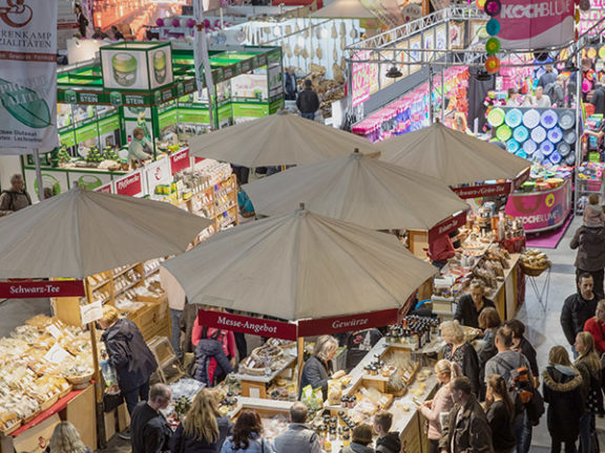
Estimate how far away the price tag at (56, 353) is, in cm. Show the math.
Edges: (49, 349), (64, 361)
Real size ≈ 19.2 cm
Size in the image = √((64 - 49)² + (361 - 349)²) = 19 px
Focal length ≈ 920 px
Distance = focal length × real size / size in the image = 920 × 19.2 / 19 = 929.7 cm
